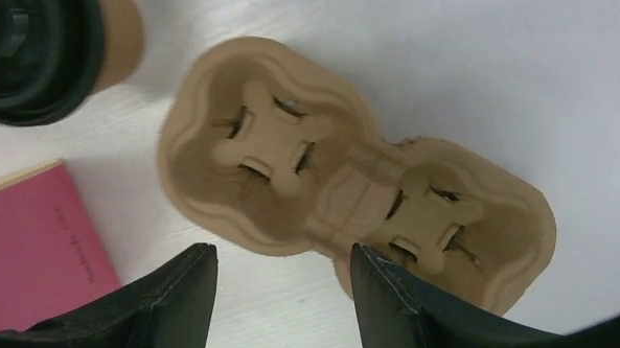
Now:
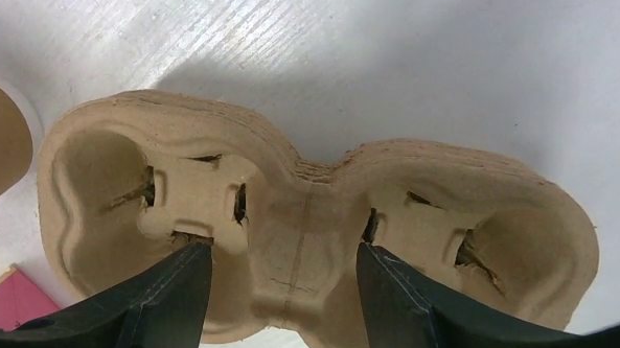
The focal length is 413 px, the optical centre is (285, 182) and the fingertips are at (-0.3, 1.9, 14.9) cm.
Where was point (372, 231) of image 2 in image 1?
[397, 206]
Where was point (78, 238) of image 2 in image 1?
[189, 138]
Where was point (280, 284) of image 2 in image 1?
[338, 217]
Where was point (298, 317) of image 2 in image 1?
[335, 249]
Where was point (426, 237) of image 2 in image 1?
[430, 223]
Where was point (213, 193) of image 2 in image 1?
[286, 143]
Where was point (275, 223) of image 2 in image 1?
[352, 168]
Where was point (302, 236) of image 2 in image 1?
[369, 183]
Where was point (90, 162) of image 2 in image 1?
[222, 84]
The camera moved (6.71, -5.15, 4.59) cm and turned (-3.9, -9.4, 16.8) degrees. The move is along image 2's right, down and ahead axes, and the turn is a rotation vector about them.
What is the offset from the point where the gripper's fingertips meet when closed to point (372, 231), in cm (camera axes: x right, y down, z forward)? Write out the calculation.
In image 1: (397, 206)
Lens distortion: small
With the camera's turn undone = (397, 206) rotated by (3.9, 9.4, -16.8) degrees = (471, 133)
Disparity in x = 471 - 372 = 99 px
Pixels from centre = 471 - 285 = 186 px
Depth = (focal length * move right - pixels from centre * move ahead) / disparity = (413 * 6.71 - 186 * 4.59) / 99 = (2771.23 - 853.74) / 99 = 1917.49 / 99 = 19.4 cm
Right of the camera = (x - centre x) * depth / focal length = (372 - 285) * 19.4 / 413 = 4.1 cm
Down from the camera = (y - centre y) * depth / focal length = (231 - 182) * 19.4 / 413 = 2.3 cm
From the fingertips = (right, down, depth) - fingertips = (4.1, 2.3, 19.4) - (-0.3, 1.9, 14.9) = (4.4, 0.4, 4.5) cm
Between the fingers? no
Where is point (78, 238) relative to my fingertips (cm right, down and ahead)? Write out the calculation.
In image 1: (189, 138)
Lens distortion: small
With the camera's turn undone = (189, 138) rotated by (3.9, 9.4, -16.8) degrees = (245, 131)
Disparity in x = 245 - 78 = 167 px
Pixels from centre = 245 - 285 = -40 px
Depth = (focal length * move right - pixels from centre * move ahead) / disparity = (413 * 6.71 - (-40) * 4.59) / 167 = (2771.23 - (-183.6)) / 167 = 2954.83 / 167 = 17.7 cm
Right of the camera = (x - centre x) * depth / focal length = (78 - 285) * 17.7 / 413 = -8.9 cm
Down from the camera = (y - centre y) * depth / focal length = (238 - 182) * 17.7 / 413 = 2.4 cm
From the fingertips = (right, down, depth) - fingertips = (-8.9, 2.4, 17.7) - (-0.3, 1.9, 14.9) = (-8.6, 0.5, 2.8) cm
Between the fingers? no
